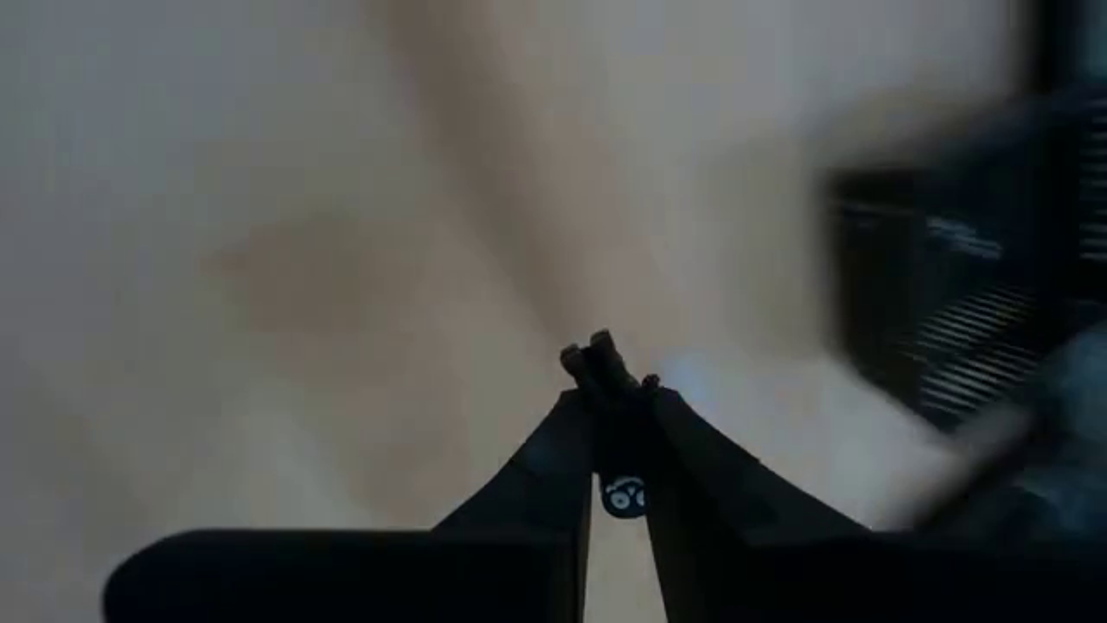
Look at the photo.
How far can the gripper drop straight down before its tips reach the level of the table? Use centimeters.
7.5
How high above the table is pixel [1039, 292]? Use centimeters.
2.0
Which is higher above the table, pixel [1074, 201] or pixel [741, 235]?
pixel [1074, 201]
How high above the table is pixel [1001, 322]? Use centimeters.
2.0
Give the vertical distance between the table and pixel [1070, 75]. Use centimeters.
1.7
